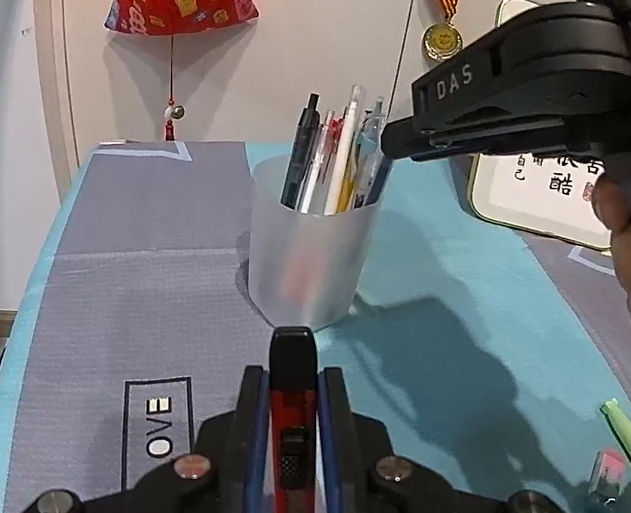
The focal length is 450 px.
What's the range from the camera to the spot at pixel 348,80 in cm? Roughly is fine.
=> 67
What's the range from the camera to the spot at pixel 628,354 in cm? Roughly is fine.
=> 31
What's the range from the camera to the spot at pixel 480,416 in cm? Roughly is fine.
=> 25
